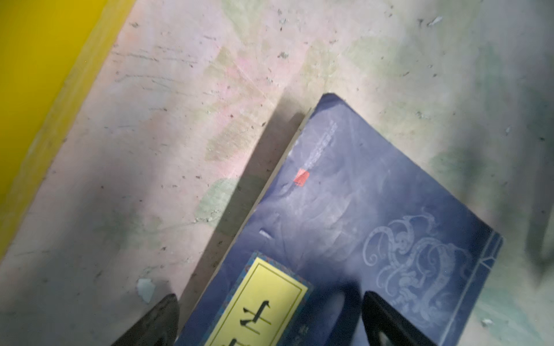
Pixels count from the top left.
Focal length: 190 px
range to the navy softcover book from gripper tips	5.5 cm
